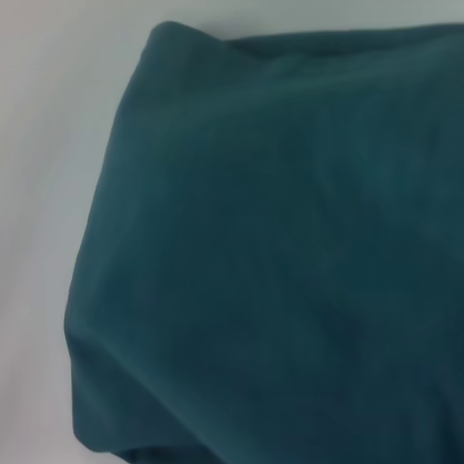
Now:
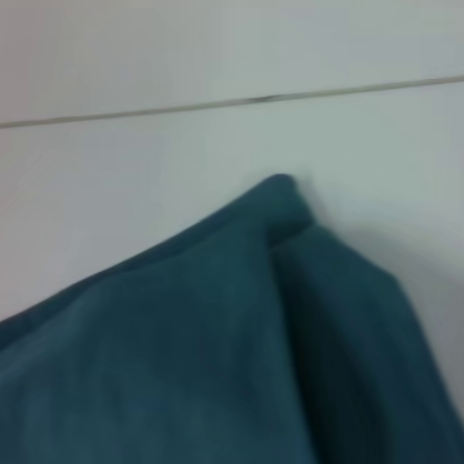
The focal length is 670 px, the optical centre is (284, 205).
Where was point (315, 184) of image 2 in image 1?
out of view
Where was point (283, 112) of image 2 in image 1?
out of view
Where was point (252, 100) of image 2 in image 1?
out of view
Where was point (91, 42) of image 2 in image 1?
out of view
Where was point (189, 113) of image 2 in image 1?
out of view
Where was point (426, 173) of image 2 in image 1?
out of view
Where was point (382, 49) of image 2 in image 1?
out of view
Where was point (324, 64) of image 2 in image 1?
out of view
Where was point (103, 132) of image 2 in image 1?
out of view
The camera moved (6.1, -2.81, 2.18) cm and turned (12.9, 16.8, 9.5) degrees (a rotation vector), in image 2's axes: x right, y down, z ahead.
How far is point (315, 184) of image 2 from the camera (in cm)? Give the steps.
In image 1: out of view, so can't triangulate
Depth by eye ≈ 29.9 cm
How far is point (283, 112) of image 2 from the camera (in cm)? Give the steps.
In image 1: out of view, so can't triangulate
Depth by eye ≈ 32.0 cm
